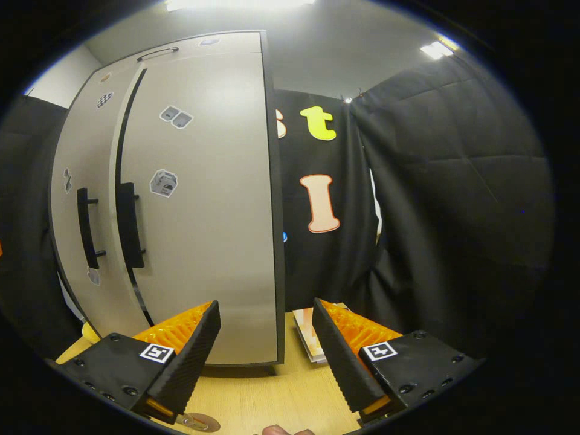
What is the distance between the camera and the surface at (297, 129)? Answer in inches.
~36.7 inches.

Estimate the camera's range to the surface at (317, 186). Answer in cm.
~90.4 centimetres.

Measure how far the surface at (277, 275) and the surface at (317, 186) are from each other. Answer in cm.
~67.9 centimetres.

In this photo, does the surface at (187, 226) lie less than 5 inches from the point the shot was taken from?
No.

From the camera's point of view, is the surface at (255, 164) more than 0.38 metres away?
No.

